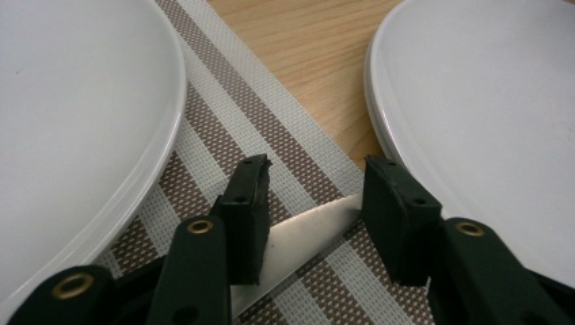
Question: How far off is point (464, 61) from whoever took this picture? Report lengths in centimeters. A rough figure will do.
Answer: About 17 cm.

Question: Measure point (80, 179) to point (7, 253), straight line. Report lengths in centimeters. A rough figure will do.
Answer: Straight line: 3 cm.

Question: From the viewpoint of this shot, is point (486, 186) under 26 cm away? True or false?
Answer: true

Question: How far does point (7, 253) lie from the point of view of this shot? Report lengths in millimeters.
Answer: The camera is 86 mm from point (7, 253).

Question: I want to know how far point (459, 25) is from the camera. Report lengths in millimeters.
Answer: Approximately 175 mm.

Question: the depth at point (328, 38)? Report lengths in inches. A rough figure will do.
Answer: Point (328, 38) sits about 7 in away.

